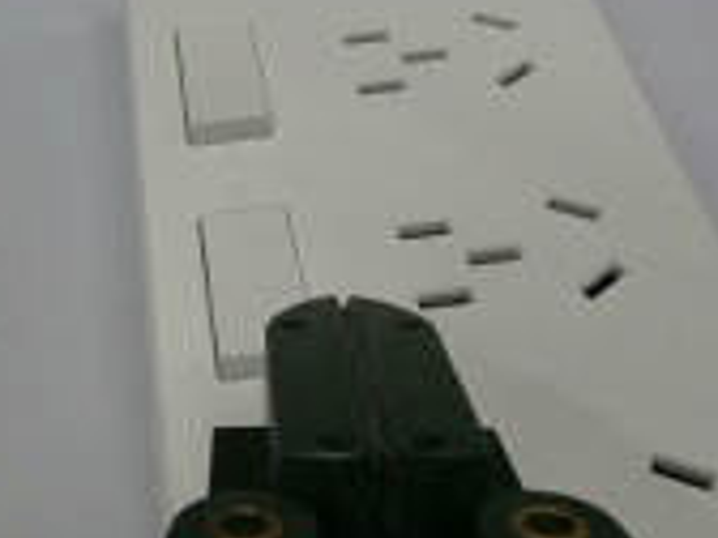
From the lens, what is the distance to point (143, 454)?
14.3cm

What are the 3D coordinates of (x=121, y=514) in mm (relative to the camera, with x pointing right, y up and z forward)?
(-36, -37, 137)

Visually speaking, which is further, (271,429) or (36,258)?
(36,258)

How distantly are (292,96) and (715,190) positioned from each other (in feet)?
0.271

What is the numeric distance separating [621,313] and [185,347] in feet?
0.199

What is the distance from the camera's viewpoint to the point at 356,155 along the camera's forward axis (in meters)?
0.149

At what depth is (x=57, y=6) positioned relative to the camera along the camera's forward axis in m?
0.207

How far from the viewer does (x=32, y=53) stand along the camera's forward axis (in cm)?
19.7

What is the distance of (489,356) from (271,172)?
0.045 metres

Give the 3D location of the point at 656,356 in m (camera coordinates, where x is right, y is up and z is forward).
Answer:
(0.039, -0.012, 0.129)

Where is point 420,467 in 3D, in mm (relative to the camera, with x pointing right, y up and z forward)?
(5, -16, 76)

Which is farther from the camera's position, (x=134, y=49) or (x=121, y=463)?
(x=134, y=49)

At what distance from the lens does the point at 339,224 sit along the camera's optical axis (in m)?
0.141

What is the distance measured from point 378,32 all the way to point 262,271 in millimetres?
56

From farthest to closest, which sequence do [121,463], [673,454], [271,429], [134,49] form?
[134,49] > [121,463] > [673,454] > [271,429]

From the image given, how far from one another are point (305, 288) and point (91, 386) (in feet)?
0.141

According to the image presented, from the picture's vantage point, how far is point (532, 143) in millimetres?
152

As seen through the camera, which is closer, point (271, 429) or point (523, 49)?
point (271, 429)

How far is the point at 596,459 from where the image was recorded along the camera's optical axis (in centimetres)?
12.0

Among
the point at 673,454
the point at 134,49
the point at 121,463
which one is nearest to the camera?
the point at 673,454

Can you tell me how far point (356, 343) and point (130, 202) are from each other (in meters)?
0.093

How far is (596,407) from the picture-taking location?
0.124m

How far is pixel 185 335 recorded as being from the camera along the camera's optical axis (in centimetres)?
12.8
